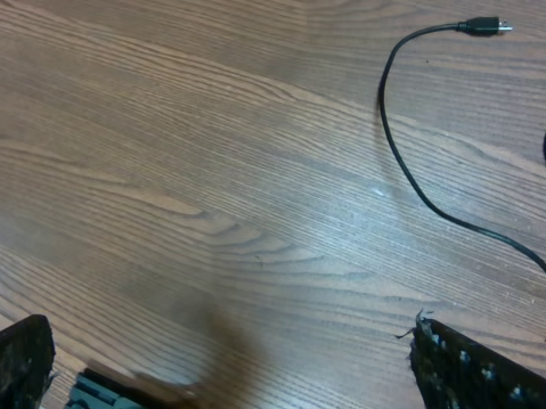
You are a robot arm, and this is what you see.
(1) Tell me the sideways offset of the black plug relative to the end effector. No need to be exact.
Solution: right 25 centimetres
(2) Should the gripper go up or down in the onboard camera view so it's aimed squarely at the black plug?
Solution: up
(3) How much more forward travel do the fingers need to be level with the black plug? No need to be exact.
Solution: about 35 centimetres
